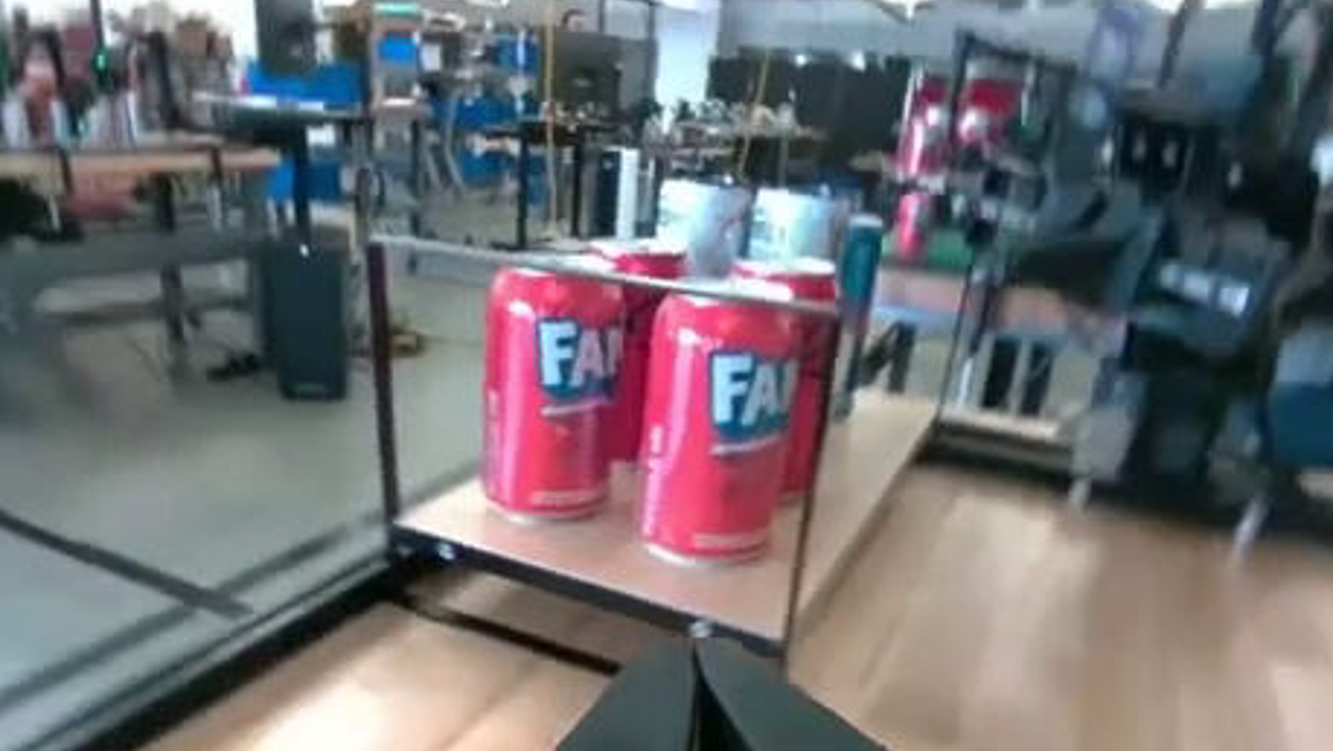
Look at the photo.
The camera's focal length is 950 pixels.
Please work out how wide the red cola can @ column 554, row 310 is.

Just about 61 mm.

What's the depth to the red cola can @ column 554, row 310?

Around 424 mm.

How long is the red cola can @ column 554, row 310 in actual size?

It's 117 mm long.

